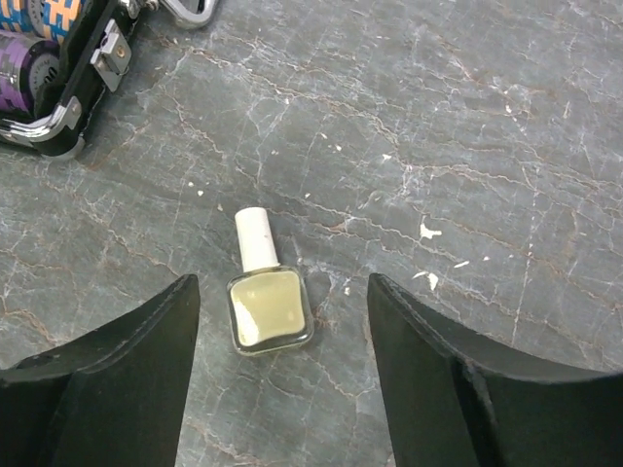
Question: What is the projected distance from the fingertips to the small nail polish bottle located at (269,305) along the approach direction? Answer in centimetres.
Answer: 0.9

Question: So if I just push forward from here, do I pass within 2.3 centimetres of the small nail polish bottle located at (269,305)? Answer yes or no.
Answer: no

